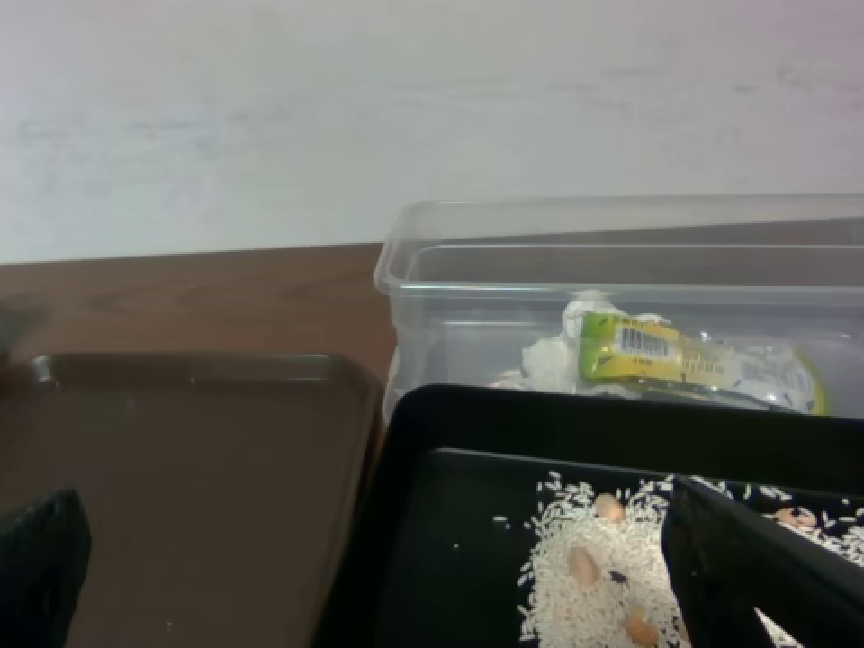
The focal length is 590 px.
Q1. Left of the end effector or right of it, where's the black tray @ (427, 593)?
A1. Right

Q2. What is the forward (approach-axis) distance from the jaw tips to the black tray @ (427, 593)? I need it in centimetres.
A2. 11.9 cm

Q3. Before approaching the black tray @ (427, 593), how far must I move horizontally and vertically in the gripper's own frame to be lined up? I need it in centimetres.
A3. Right by 2.8 cm, down by 15.2 cm

